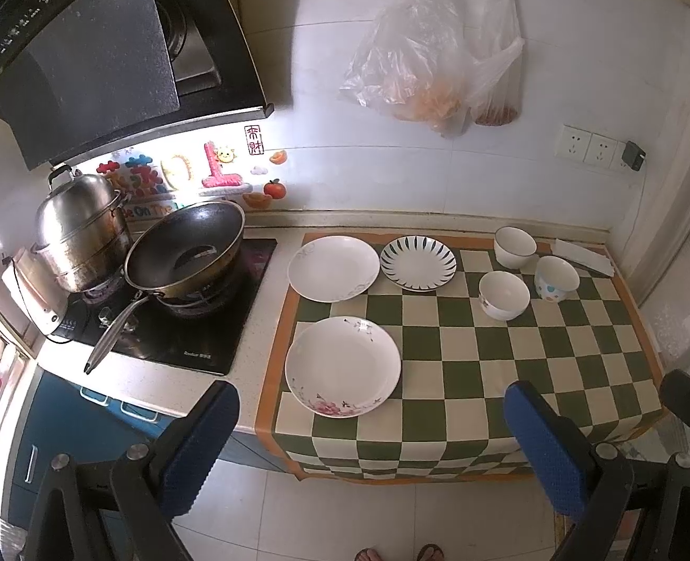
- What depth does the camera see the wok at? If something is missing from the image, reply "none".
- The distance from the camera to the wok is 721 millimeters.
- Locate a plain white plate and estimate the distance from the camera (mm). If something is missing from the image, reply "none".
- (333, 268), 739 millimeters
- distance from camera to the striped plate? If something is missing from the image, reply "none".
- The depth of the striped plate is 732 millimeters.
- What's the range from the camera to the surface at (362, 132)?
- Relative to the camera, the surface at (362, 132) sits at a depth of 657 millimeters.
